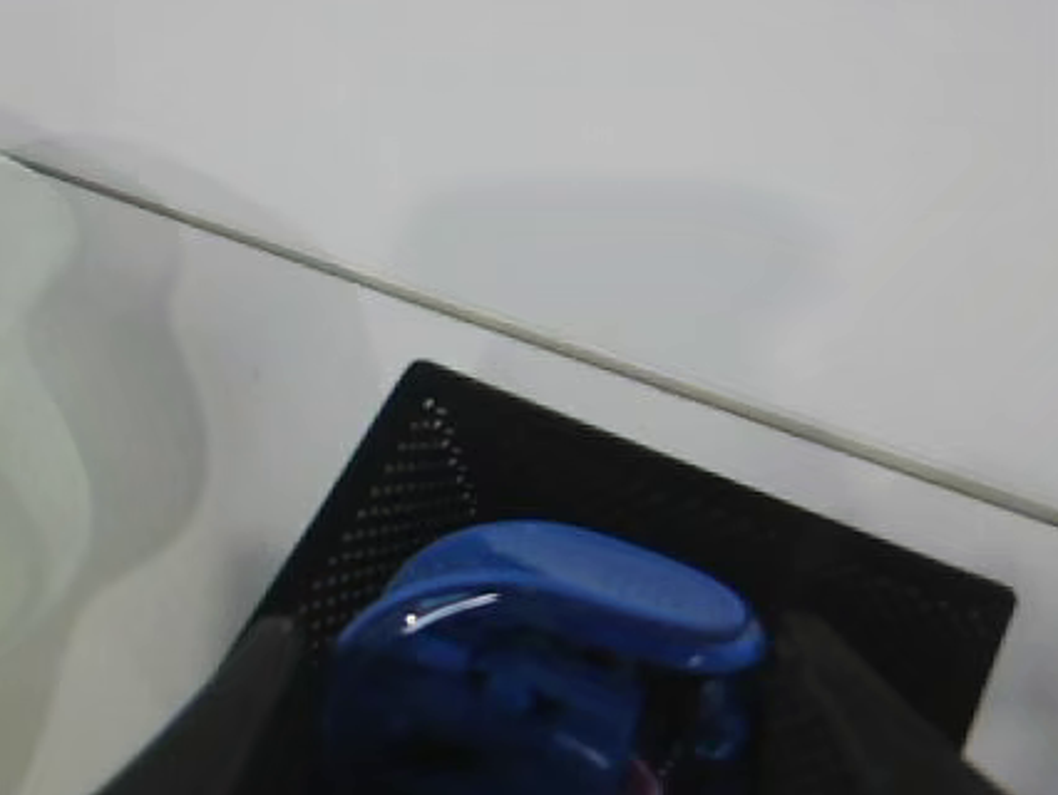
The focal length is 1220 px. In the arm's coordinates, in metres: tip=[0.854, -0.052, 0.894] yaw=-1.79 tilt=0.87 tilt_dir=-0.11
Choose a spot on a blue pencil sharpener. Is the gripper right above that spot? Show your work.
Blue pencil sharpener: at (540, 714)
Where the gripper would land: (529, 650)
Error right in the picture: about 0.002 m
Error up in the picture: about -0.008 m
Picture right, in the arm's axes = (cos(yaw), sin(yaw)) = (cos(-1.79), sin(-1.79)) = (-0.217, -0.976)
Picture up, in the arm's axes = (-sin(yaw), cos(yaw)) = (0.976, -0.217)
Move = error right * picture right + error up * picture up = 0.002 * (-0.217, -0.976) + (-0.008) * (0.976, -0.217) = (-0.008, 0.000) m
Goal = tip + move = (0.854, -0.052) + (-0.008, 0.000) = (0.846, -0.052) m
Length of the move = sqrt((-0.008)^2 + 0.000^2) = 0.008 m
Lined up (within 0.02 m)? 0.008 < 0.02, so yes
